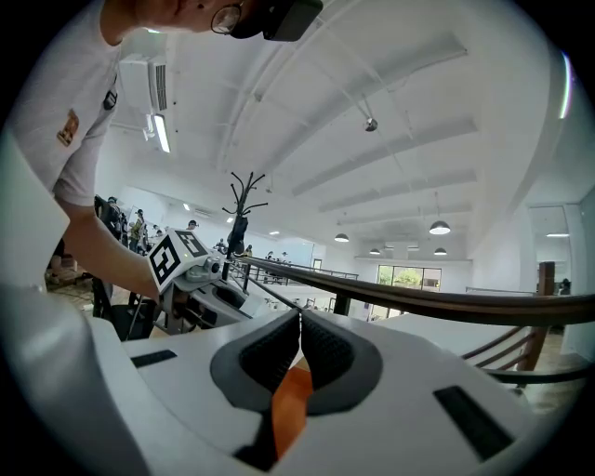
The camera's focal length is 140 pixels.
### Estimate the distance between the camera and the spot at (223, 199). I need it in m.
approximately 6.72 m

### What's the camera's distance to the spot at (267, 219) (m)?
approximately 6.97 m

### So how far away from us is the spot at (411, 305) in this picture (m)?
approximately 0.36 m

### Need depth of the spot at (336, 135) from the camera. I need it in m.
approximately 3.12 m

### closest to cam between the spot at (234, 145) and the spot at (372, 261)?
the spot at (234, 145)

